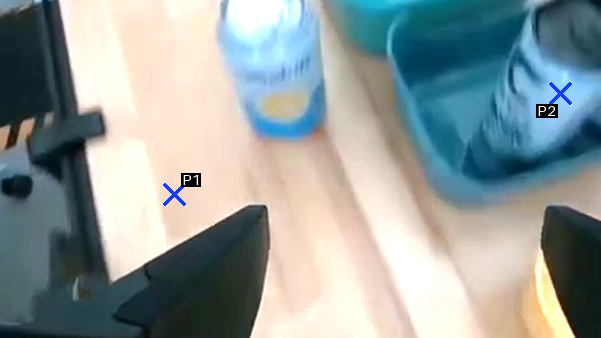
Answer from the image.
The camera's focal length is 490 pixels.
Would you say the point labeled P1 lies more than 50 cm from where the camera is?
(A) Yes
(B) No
(B) No
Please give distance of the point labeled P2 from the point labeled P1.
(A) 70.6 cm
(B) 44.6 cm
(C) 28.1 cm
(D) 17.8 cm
(C) 28.1 cm
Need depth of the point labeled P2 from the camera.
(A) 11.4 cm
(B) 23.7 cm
(B) 23.7 cm
